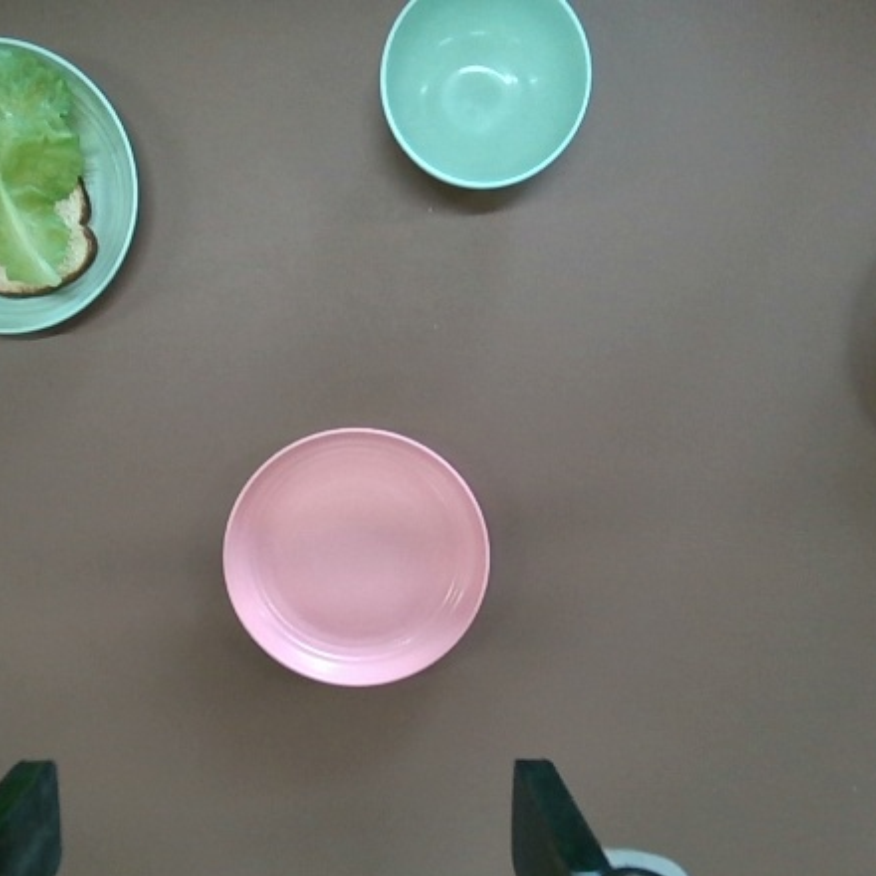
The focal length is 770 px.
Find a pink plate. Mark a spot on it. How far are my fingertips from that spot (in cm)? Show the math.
Where the fingertips would meet: at (288, 778), depth ≈ 16.4 cm
Pink plate: at (355, 538), depth ≈ 59.4 cm
Forward = object depth - fingertip depth = 59.4 - 16.4 = 43.0 cm
Right of the fingertips ≈ 2.5 cm
Down from the fingertips ≈ -2.2 cm
Total distance = √(forward² + right² + down²) = √(43.0² + 2.5² + (-2.2)²) = 43.1 cm
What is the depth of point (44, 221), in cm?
54.0
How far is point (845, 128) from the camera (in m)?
0.536
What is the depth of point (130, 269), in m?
0.569
